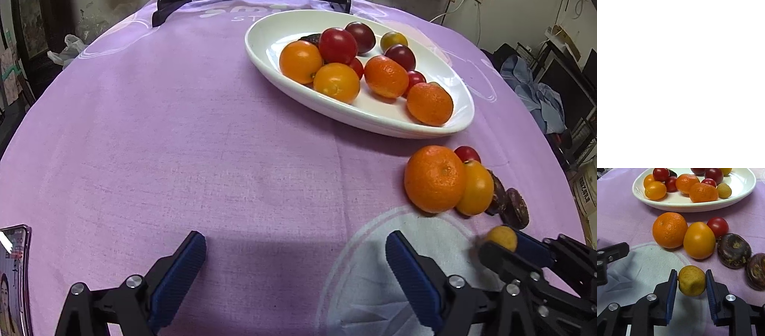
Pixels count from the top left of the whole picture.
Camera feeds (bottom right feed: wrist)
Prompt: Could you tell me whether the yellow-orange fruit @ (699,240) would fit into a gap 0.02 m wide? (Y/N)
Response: N

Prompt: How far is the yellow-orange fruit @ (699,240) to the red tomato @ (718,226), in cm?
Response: 3.8

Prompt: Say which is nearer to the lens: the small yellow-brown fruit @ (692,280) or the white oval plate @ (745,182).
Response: small yellow-brown fruit

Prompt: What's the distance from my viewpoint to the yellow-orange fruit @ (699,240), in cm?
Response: 13.3

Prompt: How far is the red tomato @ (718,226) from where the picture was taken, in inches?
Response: 6.1

